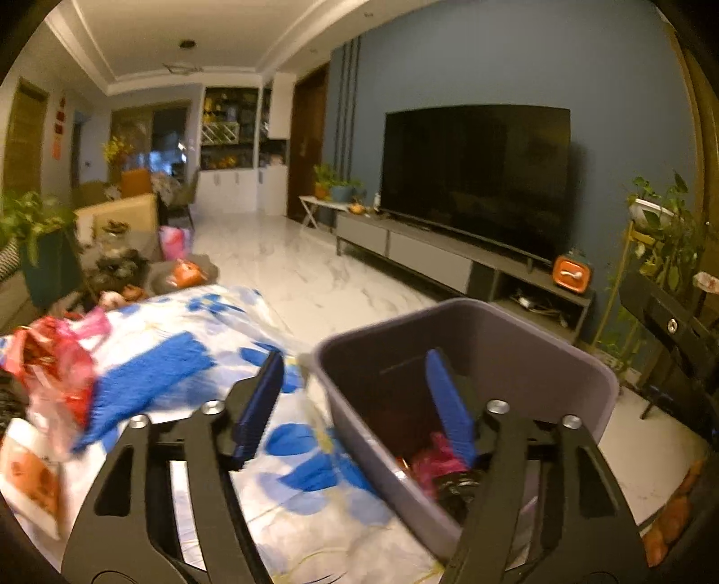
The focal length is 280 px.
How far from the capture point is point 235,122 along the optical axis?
366.6 centimetres

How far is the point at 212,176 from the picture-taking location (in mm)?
3845

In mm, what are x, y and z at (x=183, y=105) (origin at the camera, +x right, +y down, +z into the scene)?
(-2851, -2978, 3061)

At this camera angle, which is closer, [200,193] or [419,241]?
[419,241]

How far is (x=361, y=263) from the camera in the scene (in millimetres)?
2193

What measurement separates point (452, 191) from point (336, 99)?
2034 millimetres

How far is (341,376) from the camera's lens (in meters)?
0.245

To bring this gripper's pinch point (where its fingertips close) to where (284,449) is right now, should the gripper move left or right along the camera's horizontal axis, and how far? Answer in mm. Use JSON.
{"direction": "left", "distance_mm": 49}

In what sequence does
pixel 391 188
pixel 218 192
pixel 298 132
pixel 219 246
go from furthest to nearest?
pixel 218 192
pixel 298 132
pixel 219 246
pixel 391 188

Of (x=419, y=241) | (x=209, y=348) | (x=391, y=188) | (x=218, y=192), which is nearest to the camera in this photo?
(x=209, y=348)

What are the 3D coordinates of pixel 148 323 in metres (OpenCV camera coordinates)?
(-0.240, 0.041, 0.247)

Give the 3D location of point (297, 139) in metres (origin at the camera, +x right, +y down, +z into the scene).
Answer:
(-0.892, -2.210, 3.603)

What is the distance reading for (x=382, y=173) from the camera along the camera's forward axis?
203.7cm

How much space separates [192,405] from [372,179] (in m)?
2.497

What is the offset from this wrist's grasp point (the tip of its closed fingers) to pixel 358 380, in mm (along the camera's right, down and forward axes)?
(2, 57, 127)

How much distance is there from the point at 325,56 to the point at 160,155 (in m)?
2.979

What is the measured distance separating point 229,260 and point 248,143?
2.966 meters

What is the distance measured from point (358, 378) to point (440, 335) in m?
0.111

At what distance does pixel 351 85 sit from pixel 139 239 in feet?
8.147

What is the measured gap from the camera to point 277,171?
3.966m

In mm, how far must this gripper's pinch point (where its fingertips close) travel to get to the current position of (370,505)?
115

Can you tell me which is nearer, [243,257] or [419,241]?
[419,241]

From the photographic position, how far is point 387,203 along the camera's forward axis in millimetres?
2085

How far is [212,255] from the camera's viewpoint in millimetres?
2241

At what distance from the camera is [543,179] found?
106.6cm

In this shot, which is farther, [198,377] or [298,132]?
[298,132]

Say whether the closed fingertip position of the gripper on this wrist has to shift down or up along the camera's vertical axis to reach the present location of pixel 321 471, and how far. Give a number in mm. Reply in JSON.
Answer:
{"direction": "down", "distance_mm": 91}
